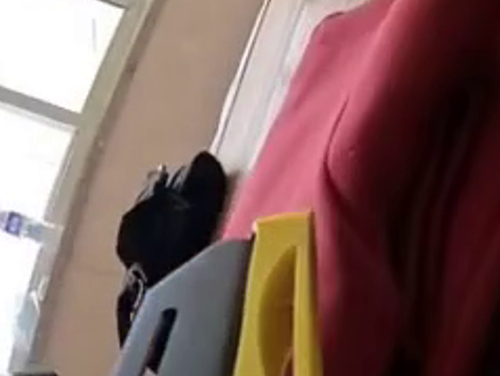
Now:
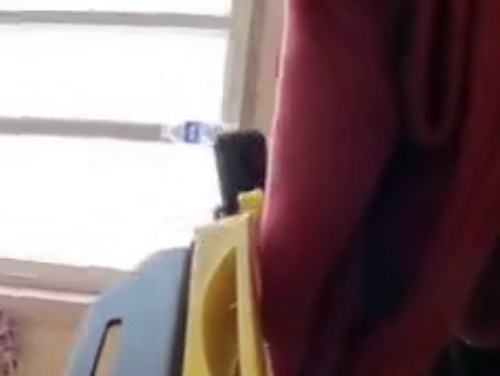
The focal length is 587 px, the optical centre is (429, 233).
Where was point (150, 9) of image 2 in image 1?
[6, 82]
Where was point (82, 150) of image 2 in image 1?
out of view
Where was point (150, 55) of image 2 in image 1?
out of view
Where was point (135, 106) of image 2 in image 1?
out of view
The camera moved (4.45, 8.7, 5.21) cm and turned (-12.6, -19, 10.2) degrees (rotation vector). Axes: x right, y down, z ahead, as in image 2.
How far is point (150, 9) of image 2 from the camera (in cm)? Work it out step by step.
In image 1: (6, 82)
Lens distortion: too large to triangulate
Depth by eye ≈ 165.7 cm
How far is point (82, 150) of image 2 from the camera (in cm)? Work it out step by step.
In image 1: out of view, so can't triangulate
Depth by eye ≈ 167.3 cm
